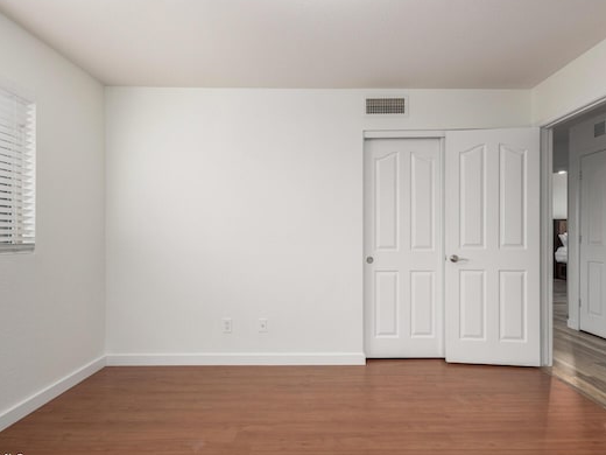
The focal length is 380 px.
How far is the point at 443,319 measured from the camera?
3689mm

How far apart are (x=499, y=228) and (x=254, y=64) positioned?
2.61m

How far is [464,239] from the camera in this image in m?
3.57

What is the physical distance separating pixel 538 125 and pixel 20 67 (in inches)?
164

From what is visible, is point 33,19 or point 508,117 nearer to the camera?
point 33,19

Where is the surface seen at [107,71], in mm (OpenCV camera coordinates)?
(-1659, -1324, 3347)

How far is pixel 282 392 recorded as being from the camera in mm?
2944

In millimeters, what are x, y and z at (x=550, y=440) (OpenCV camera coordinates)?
(1464, 1256, 2210)

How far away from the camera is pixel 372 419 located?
2482 mm

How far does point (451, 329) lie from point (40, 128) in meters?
3.74

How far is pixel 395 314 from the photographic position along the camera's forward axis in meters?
3.74

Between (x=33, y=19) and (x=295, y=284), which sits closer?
(x=33, y=19)

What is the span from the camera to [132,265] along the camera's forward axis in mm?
3649

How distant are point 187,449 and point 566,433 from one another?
2.27 m

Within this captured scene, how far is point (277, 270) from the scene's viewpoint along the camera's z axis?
12.0 ft

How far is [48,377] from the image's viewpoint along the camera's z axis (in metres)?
2.86

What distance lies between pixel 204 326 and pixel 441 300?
229cm

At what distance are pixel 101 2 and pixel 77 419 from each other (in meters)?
2.63

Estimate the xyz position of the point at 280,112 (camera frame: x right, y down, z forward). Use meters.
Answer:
(-0.21, -1.08, 3.66)

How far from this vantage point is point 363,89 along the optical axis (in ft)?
12.0

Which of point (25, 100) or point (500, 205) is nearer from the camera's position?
point (25, 100)
